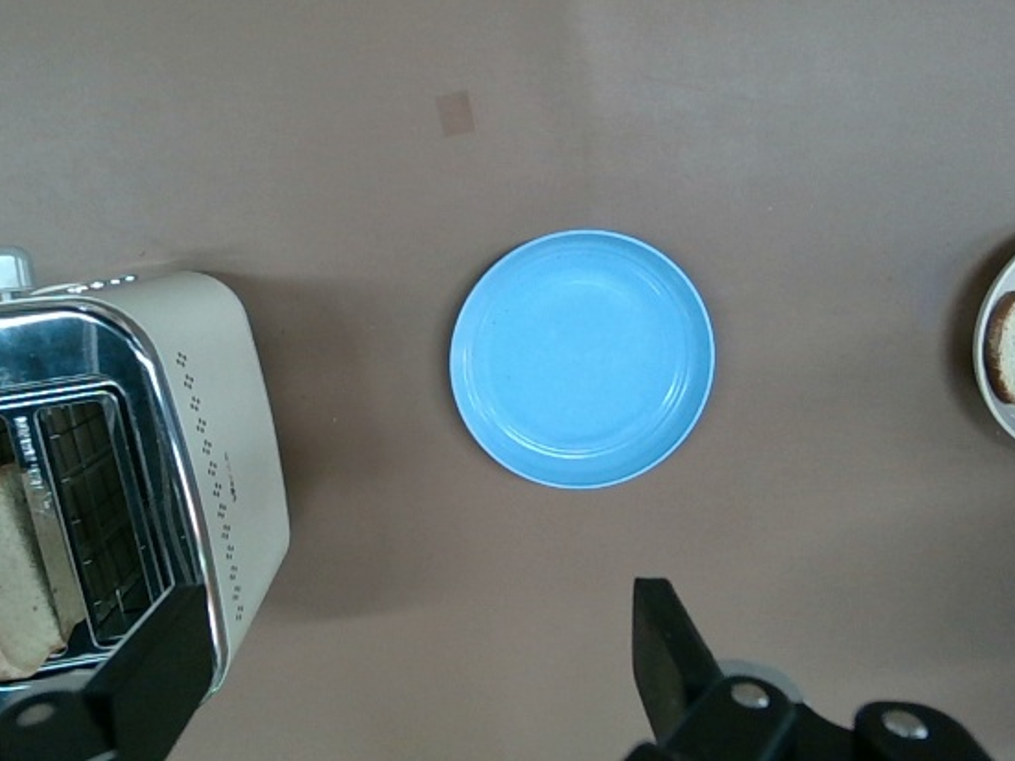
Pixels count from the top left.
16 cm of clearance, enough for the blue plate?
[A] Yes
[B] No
B
